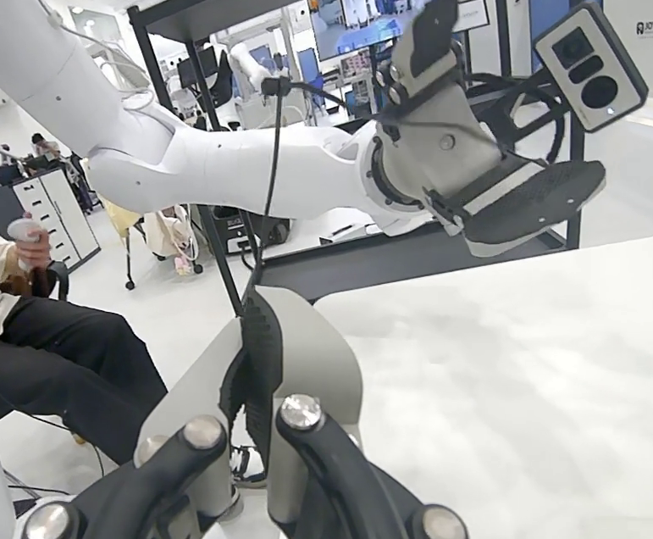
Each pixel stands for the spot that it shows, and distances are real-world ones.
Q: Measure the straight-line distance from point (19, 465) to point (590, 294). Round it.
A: Straight-line distance, point (19, 465) to point (590, 294): 1.47m.
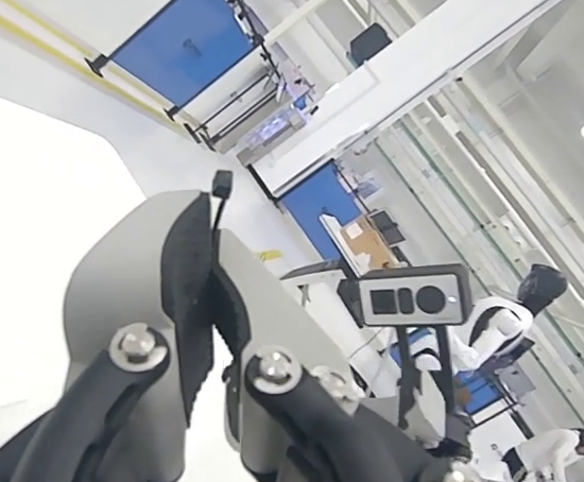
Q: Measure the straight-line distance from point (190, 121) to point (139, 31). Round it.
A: Straight-line distance, point (190, 121) to point (139, 31): 1.66m.
